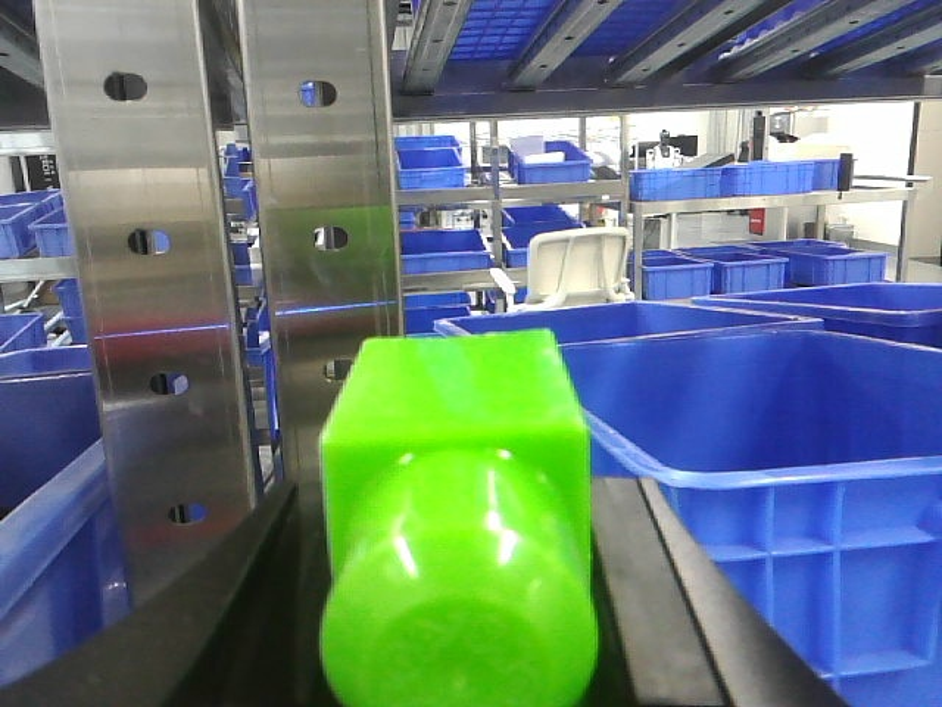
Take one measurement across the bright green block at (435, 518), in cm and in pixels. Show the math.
Physical size: about 3.2 cm
Opposite edges: (326, 518), (590, 518)
Apparent size = 590 - 326 = 264 px
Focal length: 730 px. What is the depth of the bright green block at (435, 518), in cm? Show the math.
Distance from the camera = focal length * physical size / apparent size = 730 * 3.2 / 264 = 8.8 cm
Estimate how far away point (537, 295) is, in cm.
234.2
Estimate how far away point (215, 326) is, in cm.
24.5
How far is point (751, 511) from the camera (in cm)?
26.5
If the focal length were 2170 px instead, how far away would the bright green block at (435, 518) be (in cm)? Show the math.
Distance from the camera = focal length * physical size / apparent size = 2170 * 3.2 / 264 = 26.3 cm
